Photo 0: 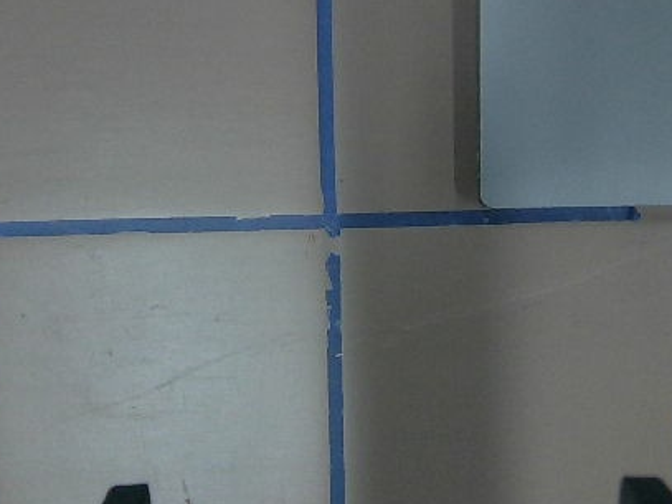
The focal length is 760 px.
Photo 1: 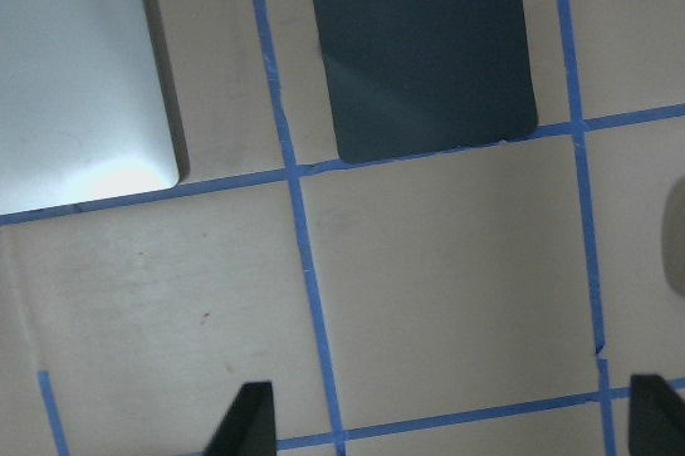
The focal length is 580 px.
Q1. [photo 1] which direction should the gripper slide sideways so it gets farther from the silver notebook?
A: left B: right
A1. B: right

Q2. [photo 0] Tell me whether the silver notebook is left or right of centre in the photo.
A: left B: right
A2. B: right

